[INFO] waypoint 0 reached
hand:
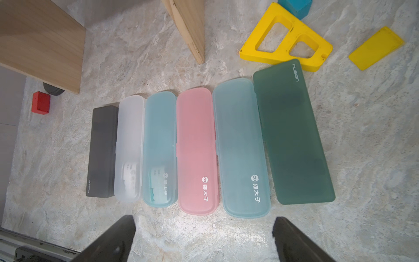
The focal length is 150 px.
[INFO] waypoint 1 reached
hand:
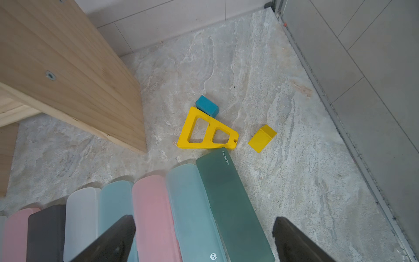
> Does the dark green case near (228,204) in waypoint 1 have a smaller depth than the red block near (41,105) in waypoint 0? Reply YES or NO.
YES.
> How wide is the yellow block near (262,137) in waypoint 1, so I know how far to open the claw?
3.0 centimetres.
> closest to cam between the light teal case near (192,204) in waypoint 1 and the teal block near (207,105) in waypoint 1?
The light teal case.
